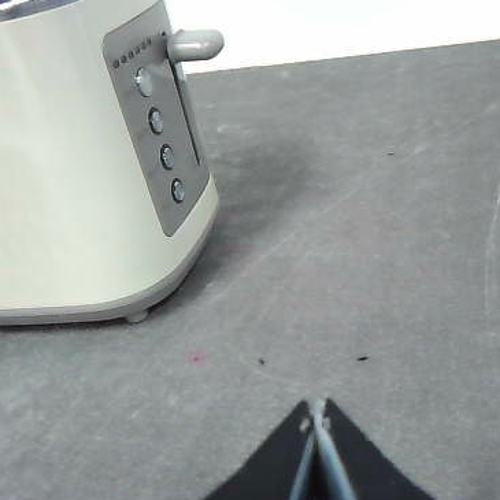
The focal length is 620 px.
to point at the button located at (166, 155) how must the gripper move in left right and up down Shift 3.3 in left and 0.8 in up.
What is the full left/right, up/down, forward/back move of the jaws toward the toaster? You'd move 5.2 in left, 0.4 in up and 7.8 in forward.
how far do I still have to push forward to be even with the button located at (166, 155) 9.8 in or so.
